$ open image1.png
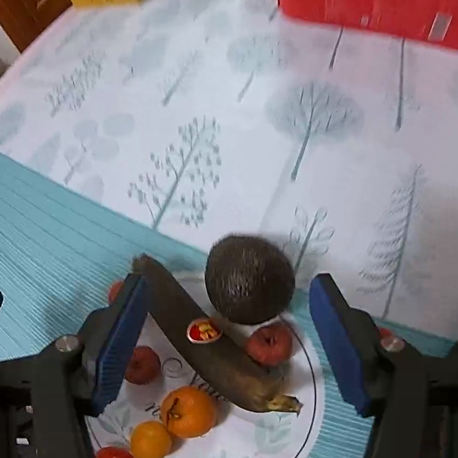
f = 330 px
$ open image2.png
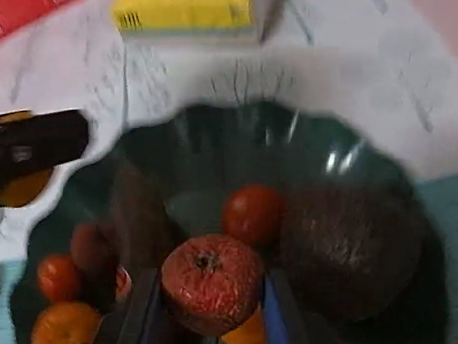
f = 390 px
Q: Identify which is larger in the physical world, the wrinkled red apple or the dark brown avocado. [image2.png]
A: the dark brown avocado
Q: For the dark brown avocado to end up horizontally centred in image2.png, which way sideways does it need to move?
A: left
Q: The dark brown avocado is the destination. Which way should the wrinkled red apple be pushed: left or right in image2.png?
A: right
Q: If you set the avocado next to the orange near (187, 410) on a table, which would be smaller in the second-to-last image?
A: the orange
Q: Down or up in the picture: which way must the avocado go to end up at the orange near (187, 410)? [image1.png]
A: down
